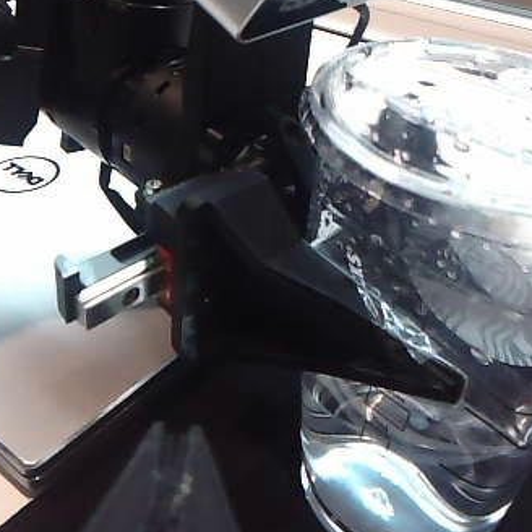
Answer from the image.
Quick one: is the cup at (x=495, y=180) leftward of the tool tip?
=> no
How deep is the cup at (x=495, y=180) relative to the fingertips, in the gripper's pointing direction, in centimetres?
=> 7.4cm from the fingertips.
